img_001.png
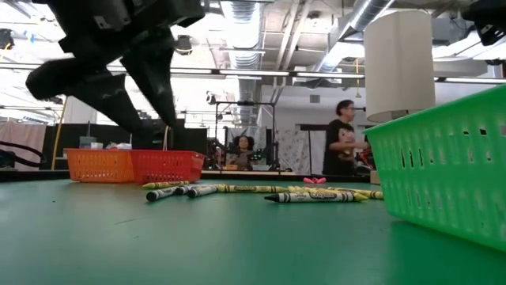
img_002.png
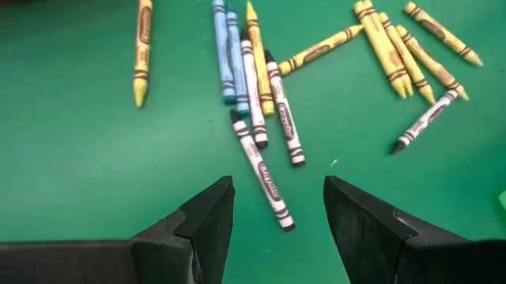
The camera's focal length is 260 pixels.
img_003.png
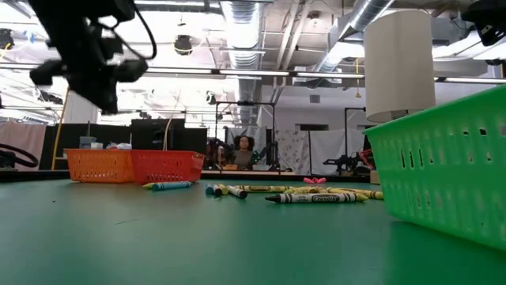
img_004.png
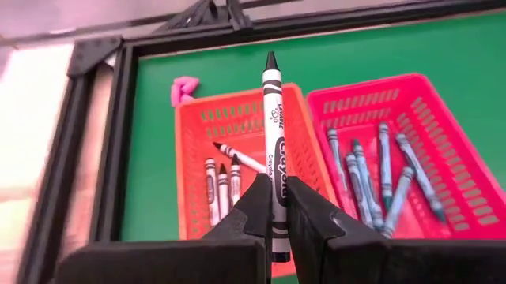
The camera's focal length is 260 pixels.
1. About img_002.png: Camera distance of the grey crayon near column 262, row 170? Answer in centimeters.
About 17.2 cm from the camera.
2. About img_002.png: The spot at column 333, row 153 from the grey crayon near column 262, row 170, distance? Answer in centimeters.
Best guess: 5.8 cm.
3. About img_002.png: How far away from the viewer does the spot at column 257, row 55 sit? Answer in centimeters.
Its depth is about 18.3 cm.
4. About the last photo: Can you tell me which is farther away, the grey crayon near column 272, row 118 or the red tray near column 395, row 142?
the red tray
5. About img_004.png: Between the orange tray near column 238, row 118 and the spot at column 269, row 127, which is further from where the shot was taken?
I think the orange tray near column 238, row 118.
